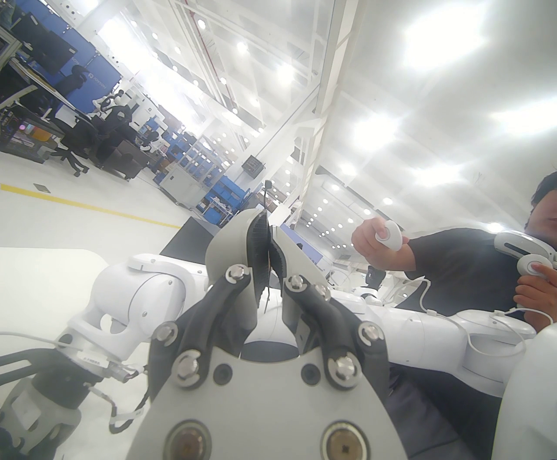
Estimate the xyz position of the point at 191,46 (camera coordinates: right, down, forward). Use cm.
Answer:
(-204.9, -472.5, 509.2)

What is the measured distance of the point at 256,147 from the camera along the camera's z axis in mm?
5599

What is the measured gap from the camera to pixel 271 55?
164.85 inches

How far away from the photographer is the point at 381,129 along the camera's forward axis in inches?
165.14

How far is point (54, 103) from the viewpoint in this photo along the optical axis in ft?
7.493

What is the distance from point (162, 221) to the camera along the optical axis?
12.079 ft

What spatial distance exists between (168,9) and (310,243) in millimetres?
7399

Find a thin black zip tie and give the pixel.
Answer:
[265,196]

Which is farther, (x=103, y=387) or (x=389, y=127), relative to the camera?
(x=389, y=127)

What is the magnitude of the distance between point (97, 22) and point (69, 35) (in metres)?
1.136

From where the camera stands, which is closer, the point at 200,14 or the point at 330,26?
the point at 330,26

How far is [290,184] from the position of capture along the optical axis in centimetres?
702.6

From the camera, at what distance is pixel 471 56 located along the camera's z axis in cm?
232.0

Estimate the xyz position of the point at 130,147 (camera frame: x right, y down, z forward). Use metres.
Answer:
(-2.582, -1.522, 3.718)

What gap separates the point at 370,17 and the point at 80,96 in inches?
214.54

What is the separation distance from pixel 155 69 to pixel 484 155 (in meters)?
7.947

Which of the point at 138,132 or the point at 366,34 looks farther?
the point at 138,132

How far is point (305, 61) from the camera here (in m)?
3.885
